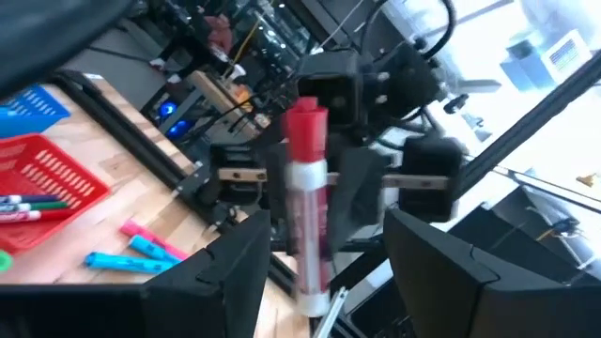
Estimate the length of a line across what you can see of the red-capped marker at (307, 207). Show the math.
Real span ≈ 1.8 cm
Edges: (290, 207), (326, 207)
Span in pixels = 326 - 290 = 36 px
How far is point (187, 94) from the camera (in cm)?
254.6
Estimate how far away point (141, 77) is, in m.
3.493
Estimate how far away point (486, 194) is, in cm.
340.4
